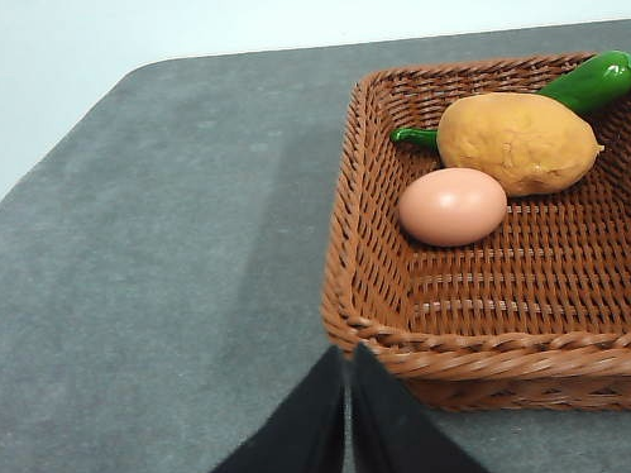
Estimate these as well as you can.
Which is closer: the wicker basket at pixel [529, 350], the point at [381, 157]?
Looks like the wicker basket at pixel [529, 350].

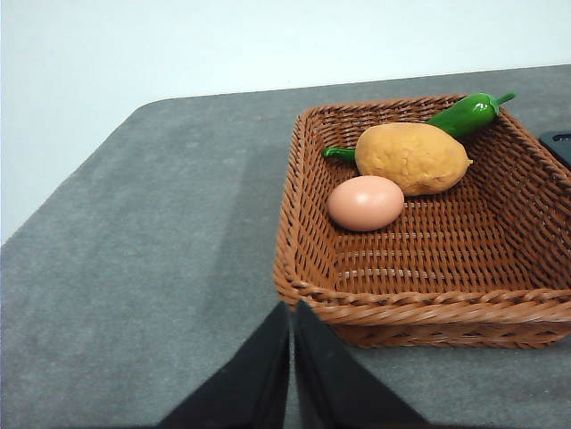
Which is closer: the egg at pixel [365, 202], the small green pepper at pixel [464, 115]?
Looks like the egg.

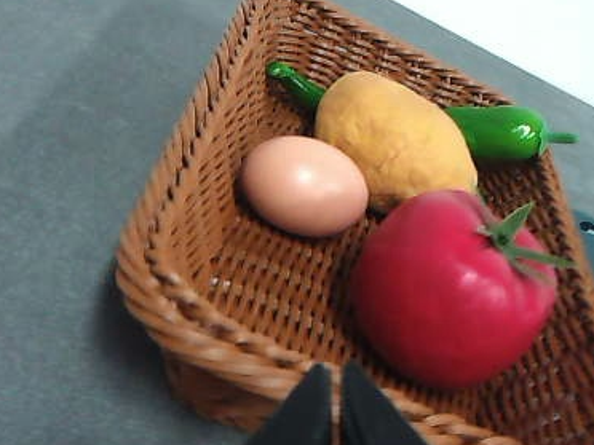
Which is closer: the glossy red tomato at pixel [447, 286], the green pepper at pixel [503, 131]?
Looks like the glossy red tomato.

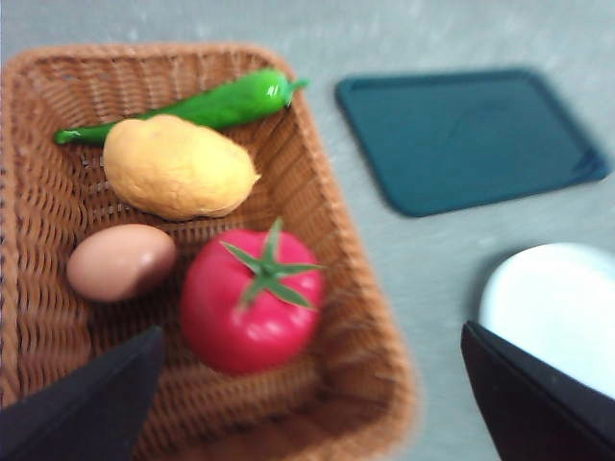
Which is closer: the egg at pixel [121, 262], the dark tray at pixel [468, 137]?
Looks like the egg.

